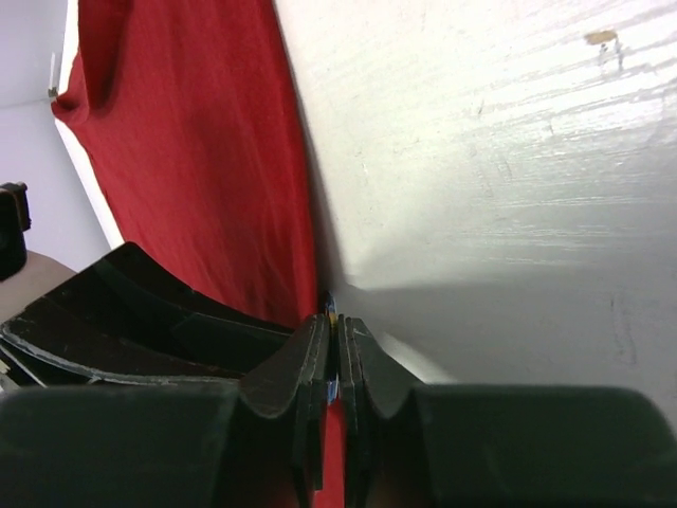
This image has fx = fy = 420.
Query: Looking at this photo, is the spot at pixel (233, 479) or the spot at pixel (418, 140) farther from where the picture was taken?
Result: The spot at pixel (418, 140)
Query: Pick the nearer of the spot at pixel (125, 198) and the spot at pixel (266, 30).
Result: The spot at pixel (266, 30)
Query: How far is the spot at pixel (640, 366) from where the picture was taken?
Result: About 83 millimeters
Query: Now find how far the spot at pixel (125, 198) is from the spot at pixel (233, 479).
Result: About 477 millimeters
Query: From the spot at pixel (158, 329), how far is the spot at pixel (640, 366)?
Result: About 191 millimeters
Query: Between the spot at pixel (87, 38) and the spot at pixel (158, 329), which is further from where the shot was taken?
Result: The spot at pixel (87, 38)
Query: How much distance lies between the spot at pixel (418, 140) and the spot at pixel (87, 38), point to point?
Result: About 250 millimeters
